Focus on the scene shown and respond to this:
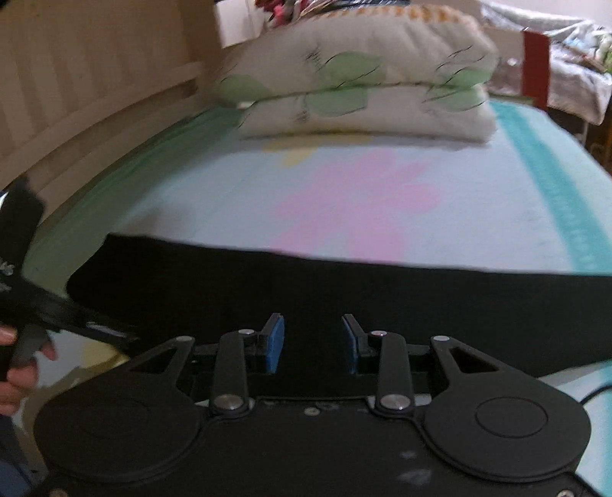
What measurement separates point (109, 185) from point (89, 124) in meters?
0.208

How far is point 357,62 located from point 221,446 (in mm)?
615

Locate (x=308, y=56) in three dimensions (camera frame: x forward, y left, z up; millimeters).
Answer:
(500, 11, 412)

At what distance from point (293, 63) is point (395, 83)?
0.224 meters

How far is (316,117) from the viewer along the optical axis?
0.587 m

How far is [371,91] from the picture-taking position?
0.527 metres

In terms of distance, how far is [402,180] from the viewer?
43.1 cm

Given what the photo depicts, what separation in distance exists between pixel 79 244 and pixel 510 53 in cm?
139.2

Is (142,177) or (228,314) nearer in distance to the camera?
(228,314)

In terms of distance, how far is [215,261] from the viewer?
34.4cm

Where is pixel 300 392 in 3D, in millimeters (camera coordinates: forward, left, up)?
(207, 10, -113)

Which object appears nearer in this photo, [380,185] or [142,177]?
[380,185]

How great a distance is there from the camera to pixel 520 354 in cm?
18.9

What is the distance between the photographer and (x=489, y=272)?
262mm

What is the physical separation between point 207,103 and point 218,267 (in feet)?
3.329

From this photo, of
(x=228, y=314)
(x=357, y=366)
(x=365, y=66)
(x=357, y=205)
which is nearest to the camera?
(x=357, y=366)

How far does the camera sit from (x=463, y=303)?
239 millimetres

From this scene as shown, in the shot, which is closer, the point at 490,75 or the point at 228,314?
the point at 228,314

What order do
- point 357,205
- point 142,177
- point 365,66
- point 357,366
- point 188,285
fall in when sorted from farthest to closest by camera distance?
point 142,177, point 365,66, point 357,205, point 188,285, point 357,366

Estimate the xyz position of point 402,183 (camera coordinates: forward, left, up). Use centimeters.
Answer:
(42.4, -14.1, 10.7)

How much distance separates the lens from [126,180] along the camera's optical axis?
27.15 inches

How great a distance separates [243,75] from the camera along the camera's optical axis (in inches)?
22.25

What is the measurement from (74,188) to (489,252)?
0.949 m
